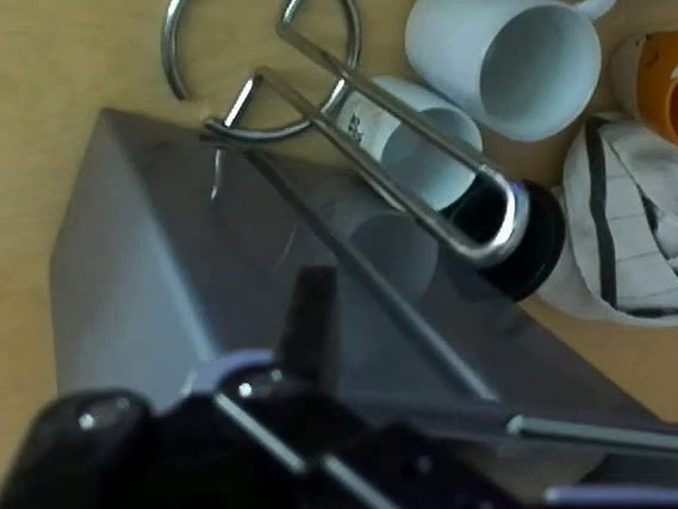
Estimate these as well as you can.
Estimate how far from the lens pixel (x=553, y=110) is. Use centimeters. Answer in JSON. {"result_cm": 55.7}
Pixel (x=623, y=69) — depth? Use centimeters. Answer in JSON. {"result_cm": 66.7}
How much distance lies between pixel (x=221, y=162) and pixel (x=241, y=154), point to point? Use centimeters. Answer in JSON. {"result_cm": 4.5}
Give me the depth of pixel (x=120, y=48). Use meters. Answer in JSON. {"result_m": 0.551}
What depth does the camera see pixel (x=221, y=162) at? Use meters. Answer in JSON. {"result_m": 0.535}
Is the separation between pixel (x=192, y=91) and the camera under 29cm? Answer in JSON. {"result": false}
